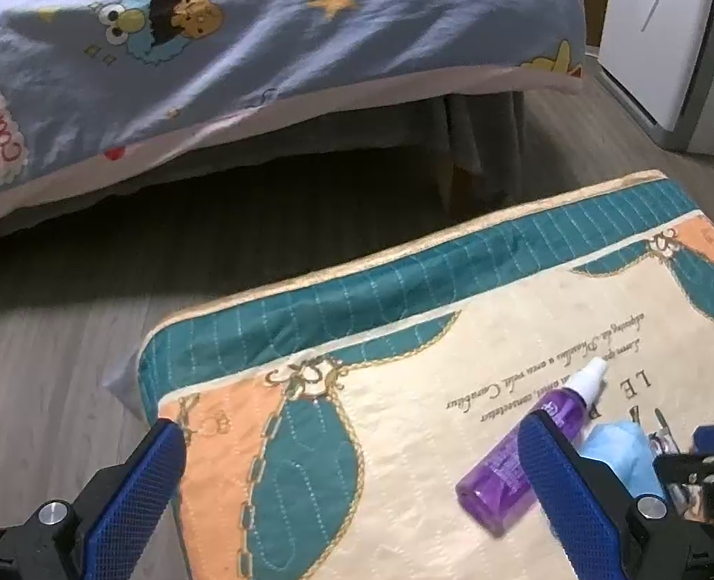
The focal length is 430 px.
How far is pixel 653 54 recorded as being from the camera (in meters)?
0.720

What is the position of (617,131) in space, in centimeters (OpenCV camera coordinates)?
(61.5, -37.9, 83.3)

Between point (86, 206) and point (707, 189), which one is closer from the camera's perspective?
point (86, 206)

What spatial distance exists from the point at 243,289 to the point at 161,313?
0.431 ft

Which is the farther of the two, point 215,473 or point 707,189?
point 707,189

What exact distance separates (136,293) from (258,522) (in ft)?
1.714

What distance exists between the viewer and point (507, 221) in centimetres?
33.6

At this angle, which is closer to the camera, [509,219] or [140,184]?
[509,219]

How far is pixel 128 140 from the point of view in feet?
1.510

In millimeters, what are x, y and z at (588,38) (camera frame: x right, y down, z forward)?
(795, -872, 1139)

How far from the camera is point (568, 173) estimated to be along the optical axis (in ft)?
2.414

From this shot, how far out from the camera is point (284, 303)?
0.295 meters

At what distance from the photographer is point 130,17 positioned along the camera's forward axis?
0.374 meters

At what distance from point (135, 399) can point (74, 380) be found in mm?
336

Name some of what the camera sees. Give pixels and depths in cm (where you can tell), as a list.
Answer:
- bottle [501, 470]: 20.0 cm
- cartoon duvet [214, 15]: 38.5 cm
- mask [623, 456]: 19.2 cm
- white appliance [675, 15]

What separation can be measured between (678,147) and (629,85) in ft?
0.696

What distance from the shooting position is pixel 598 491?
0.073 meters

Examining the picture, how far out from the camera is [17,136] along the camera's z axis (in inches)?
17.34
